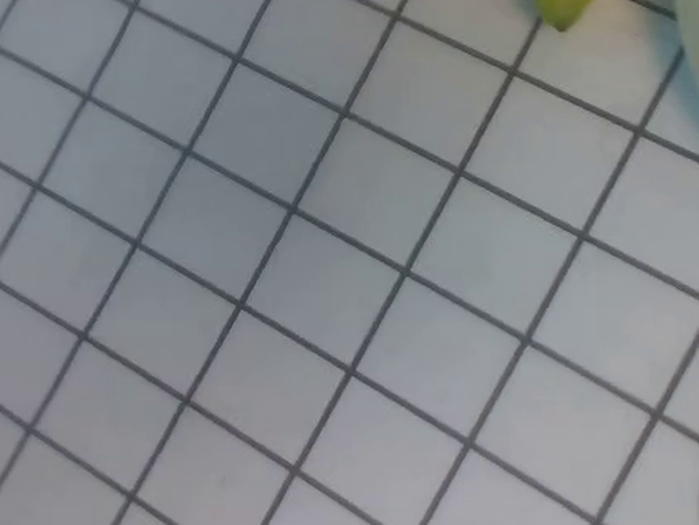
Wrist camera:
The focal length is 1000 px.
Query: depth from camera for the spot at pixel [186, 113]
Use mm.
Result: 398 mm
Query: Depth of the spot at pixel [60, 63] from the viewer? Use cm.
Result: 41.8 cm
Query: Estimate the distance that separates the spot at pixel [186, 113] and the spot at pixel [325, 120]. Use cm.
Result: 6.0 cm
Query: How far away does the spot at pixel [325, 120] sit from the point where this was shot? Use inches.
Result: 14.8 in
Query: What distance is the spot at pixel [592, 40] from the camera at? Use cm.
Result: 34.9 cm
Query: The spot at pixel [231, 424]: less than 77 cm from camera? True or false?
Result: true
